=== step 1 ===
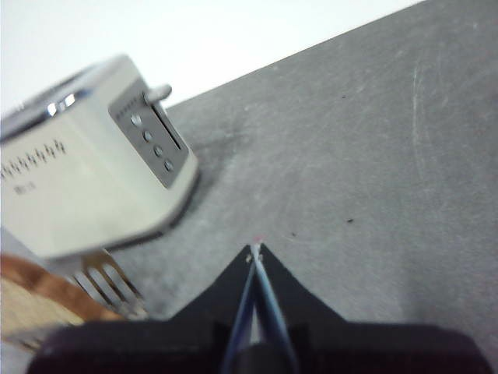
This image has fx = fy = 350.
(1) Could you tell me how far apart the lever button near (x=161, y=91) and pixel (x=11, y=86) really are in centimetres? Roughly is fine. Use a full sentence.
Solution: The segment joining the lever button near (x=161, y=91) and pixel (x=11, y=86) has a length of 76 centimeters.
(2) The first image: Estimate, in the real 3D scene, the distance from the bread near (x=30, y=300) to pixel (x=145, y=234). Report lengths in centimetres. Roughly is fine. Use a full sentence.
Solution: A string stretched from the bread near (x=30, y=300) to pixel (x=145, y=234) would measure 16 centimeters.
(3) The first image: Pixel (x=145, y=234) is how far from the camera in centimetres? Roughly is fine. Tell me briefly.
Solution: The distance from the camera to pixel (x=145, y=234) is 41 centimeters.
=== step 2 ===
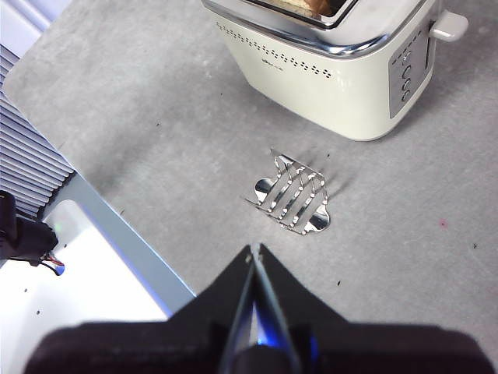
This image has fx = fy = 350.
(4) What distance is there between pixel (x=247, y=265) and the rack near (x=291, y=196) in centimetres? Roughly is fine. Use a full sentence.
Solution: As the crow flies, pixel (x=247, y=265) to the rack near (x=291, y=196) is 36 centimeters.
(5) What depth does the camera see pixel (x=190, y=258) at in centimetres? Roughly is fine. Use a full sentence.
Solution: From where the picture was taken, pixel (x=190, y=258) is about 48 centimeters away.
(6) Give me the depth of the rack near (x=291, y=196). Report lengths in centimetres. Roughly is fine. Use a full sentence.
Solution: The camera sees the rack near (x=291, y=196) at a depth of 47 centimeters.
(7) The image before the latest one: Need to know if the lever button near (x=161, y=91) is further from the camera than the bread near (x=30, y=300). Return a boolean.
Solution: true
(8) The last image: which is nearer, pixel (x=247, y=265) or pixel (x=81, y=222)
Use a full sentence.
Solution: The nearer to the camera, of pixel (x=247, y=265) and pixel (x=81, y=222), is pixel (x=247, y=265).
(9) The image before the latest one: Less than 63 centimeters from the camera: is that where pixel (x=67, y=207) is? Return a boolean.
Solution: true
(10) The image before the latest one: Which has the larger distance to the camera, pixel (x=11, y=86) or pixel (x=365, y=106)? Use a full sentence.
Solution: In terms of distance to the camera, between pixel (x=11, y=86) and pixel (x=365, y=106) the larger belongs to pixel (x=11, y=86).
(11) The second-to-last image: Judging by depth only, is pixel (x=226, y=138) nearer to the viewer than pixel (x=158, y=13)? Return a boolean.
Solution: true
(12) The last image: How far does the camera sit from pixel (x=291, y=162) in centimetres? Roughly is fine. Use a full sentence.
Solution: Seen from the camera, pixel (x=291, y=162) lies at a depth of 47 centimeters.
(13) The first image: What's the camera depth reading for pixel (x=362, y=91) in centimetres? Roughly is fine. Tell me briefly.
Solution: Pixel (x=362, y=91) sits 47 centimeters from the camera.
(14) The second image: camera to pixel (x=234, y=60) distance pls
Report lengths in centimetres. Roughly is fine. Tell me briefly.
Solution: The camera is separated from pixel (x=234, y=60) by 59 centimeters.
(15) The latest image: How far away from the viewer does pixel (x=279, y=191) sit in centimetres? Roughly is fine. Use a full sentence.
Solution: From the look of it, pixel (x=279, y=191) is 47 centimeters from the camera.
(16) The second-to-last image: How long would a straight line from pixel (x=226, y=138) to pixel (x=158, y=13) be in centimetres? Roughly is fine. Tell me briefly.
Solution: The distance of pixel (x=226, y=138) from pixel (x=158, y=13) is about 38 centimeters.
